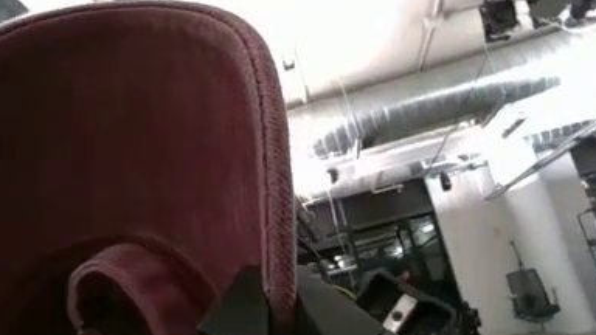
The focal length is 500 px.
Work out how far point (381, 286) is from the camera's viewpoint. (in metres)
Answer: 0.32 meters
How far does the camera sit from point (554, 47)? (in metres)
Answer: 4.36 meters
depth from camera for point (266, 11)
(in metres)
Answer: 3.16 meters
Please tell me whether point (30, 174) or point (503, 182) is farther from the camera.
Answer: point (503, 182)
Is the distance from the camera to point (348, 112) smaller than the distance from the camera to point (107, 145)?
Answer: nope
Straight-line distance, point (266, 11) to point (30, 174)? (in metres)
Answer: 3.16 meters
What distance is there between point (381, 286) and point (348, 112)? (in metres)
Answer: 4.20 meters
